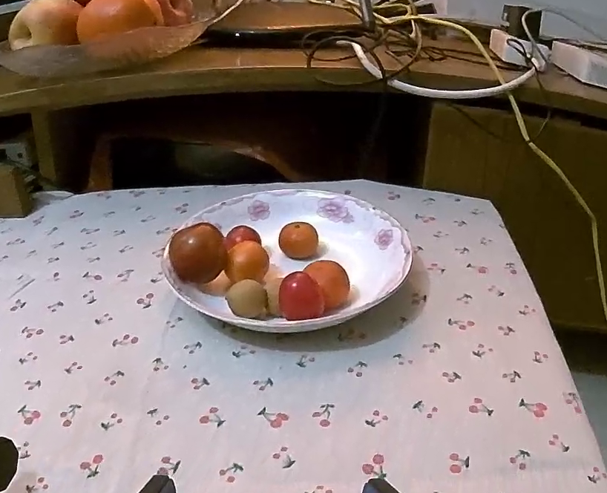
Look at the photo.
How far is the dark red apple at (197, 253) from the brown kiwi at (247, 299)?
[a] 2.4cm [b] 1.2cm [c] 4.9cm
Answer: c
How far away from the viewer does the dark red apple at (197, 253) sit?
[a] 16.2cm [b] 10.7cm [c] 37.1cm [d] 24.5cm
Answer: c
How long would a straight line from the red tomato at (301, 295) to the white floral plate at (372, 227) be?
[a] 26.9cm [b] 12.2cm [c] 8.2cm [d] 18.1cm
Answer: b
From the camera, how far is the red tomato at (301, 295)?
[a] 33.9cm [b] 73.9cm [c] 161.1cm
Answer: a
